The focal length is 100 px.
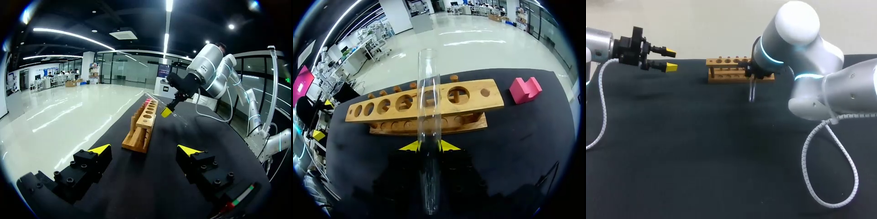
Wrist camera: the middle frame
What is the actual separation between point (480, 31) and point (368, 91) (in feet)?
11.65

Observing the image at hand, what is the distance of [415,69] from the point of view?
1.60 m

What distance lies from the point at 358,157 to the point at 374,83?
1.99 meters

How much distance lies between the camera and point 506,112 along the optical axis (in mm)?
145

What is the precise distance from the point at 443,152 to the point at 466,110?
43mm

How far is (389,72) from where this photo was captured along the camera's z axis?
177.6 centimetres

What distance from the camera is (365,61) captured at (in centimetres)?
281.1

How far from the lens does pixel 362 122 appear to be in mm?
114

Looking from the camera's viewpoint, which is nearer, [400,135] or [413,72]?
[400,135]

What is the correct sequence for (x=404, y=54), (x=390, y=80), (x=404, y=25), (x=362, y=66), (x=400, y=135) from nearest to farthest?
(x=400, y=135)
(x=390, y=80)
(x=404, y=54)
(x=362, y=66)
(x=404, y=25)

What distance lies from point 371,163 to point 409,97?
17.9 cm

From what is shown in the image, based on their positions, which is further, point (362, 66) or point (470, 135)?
point (362, 66)

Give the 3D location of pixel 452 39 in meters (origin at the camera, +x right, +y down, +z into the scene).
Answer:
(0.505, -1.695, 1.984)

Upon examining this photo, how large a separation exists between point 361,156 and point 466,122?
0.26m

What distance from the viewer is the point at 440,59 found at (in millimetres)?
1603

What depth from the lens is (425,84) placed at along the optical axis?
3.47 inches

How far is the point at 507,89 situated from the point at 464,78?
108 millimetres

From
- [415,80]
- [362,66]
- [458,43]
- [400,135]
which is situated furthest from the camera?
[362,66]

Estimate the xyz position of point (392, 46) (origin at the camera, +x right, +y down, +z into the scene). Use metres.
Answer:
(-1.417, -2.070, 2.673)

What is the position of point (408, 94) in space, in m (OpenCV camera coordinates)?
(-0.027, -0.013, 0.107)

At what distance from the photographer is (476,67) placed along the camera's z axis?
132.0 cm

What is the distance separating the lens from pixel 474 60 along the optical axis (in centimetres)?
142.7

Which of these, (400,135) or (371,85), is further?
(371,85)
